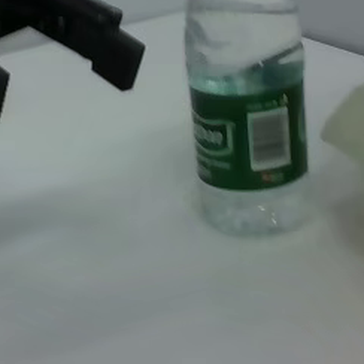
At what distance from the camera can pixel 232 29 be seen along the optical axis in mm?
434

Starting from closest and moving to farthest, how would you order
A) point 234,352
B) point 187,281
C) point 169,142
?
point 234,352, point 187,281, point 169,142

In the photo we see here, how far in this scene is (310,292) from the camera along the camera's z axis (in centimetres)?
42.6

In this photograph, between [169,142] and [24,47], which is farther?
[24,47]

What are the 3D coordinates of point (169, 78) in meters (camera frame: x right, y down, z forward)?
(-0.010, -0.085, 0.740)

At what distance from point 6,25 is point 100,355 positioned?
14.8cm

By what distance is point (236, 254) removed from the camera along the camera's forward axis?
466 mm

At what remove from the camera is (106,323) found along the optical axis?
1.374 ft

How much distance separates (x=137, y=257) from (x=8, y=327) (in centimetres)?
8.2

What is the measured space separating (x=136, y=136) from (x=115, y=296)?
0.684 feet

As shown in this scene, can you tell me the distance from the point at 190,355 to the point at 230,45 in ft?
0.486

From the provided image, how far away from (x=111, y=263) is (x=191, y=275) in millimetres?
45

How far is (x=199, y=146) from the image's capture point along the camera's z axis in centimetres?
47.4

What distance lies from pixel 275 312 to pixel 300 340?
24 millimetres

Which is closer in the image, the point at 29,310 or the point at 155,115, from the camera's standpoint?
the point at 29,310

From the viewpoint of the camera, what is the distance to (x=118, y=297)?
17.27 inches

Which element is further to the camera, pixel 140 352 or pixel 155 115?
pixel 155 115

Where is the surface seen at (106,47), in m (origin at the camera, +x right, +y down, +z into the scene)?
(-0.032, -0.057, 0.380)

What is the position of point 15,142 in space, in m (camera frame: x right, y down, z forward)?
(-0.119, -0.028, 0.642)

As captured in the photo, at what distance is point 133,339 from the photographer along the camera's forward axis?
15.93 inches

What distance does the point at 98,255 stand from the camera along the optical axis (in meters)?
0.478

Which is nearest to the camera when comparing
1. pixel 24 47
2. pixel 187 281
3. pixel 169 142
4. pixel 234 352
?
pixel 234 352

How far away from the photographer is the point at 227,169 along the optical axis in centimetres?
46.1
